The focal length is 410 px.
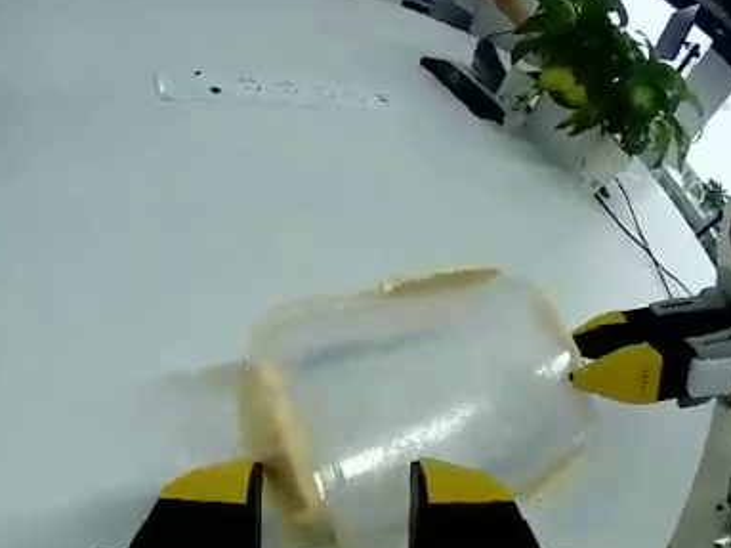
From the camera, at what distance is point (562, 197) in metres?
0.553

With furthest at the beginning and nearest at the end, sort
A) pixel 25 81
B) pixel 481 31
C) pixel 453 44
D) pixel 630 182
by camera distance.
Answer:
pixel 481 31 > pixel 630 182 > pixel 453 44 > pixel 25 81

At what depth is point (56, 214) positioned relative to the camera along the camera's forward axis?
18.8cm

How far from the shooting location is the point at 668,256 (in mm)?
749

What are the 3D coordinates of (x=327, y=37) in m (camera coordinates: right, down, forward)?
(-0.051, -0.352, 0.526)

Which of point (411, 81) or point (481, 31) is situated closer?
point (411, 81)

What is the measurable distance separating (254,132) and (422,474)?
29.4 cm

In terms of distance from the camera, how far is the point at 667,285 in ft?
2.036

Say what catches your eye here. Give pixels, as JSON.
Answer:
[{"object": "yellow latch", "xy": [273, 436]}, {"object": "clear plastic food container", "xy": [411, 388]}]

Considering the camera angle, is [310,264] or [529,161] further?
[529,161]

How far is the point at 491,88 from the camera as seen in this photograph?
703 mm

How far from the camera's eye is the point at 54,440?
0.420 ft

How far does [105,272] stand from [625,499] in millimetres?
431

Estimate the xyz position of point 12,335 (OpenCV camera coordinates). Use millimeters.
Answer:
(-173, 30, 141)

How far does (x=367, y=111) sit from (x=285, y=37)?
0.180 meters

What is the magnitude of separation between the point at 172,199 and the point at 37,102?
0.169 meters

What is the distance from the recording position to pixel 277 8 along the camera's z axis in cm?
53.4

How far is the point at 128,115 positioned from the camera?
0.853 feet
